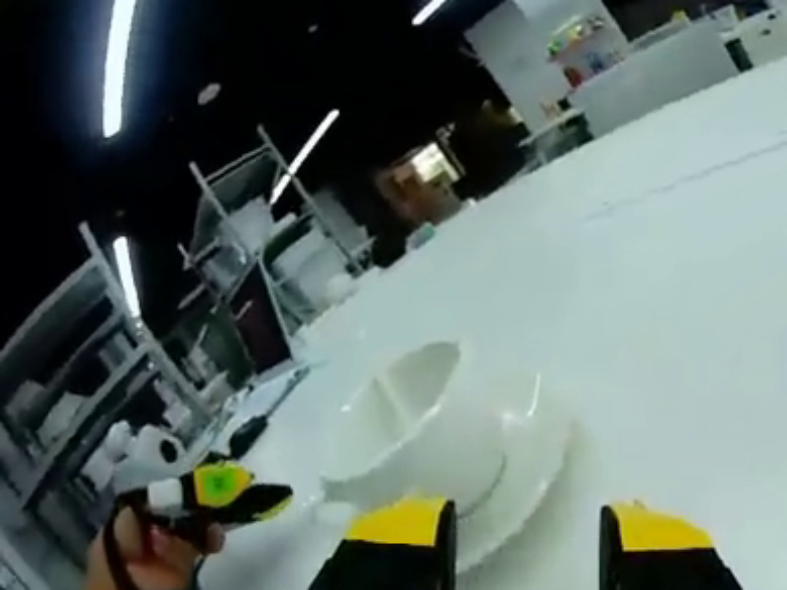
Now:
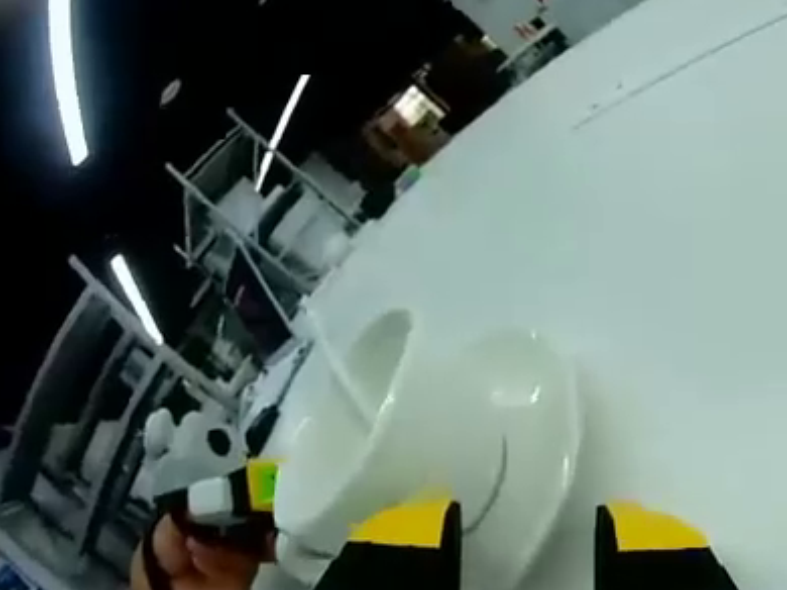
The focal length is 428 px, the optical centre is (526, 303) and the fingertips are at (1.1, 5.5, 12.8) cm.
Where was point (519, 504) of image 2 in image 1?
[493, 517]
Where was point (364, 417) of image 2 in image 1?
[396, 417]
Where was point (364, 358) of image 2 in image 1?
[408, 371]
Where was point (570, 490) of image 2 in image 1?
[538, 512]
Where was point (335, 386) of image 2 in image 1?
[375, 388]
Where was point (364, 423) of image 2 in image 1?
[395, 422]
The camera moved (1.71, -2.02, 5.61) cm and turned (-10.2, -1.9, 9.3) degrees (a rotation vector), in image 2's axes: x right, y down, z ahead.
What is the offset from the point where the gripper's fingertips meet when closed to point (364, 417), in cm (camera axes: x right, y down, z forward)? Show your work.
Same point in image 1: (396, 417)
Lens distortion: too large to triangulate
Depth ≈ 17.0 cm
Right of the camera ≈ -7.0 cm
Down from the camera ≈ 4.9 cm
Offset = (right, down, depth) - fingertips = (-7.0, 4.9, 17.0) - (1.1, 5.5, 12.8) = (-8.1, -0.6, 4.2) cm
If I closed now, would that point be between the fingertips? no
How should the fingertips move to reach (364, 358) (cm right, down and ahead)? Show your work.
Same point in image 1: (408, 371)
Lens distortion: too large to triangulate
Depth ≈ 17.8 cm
Right of the camera ≈ -7.2 cm
Down from the camera ≈ 2.4 cm
Offset = (right, down, depth) - fingertips = (-7.2, 2.4, 17.8) - (1.1, 5.5, 12.8) = (-8.3, -3.1, 5.0) cm
If I closed now, would that point be between the fingertips? no
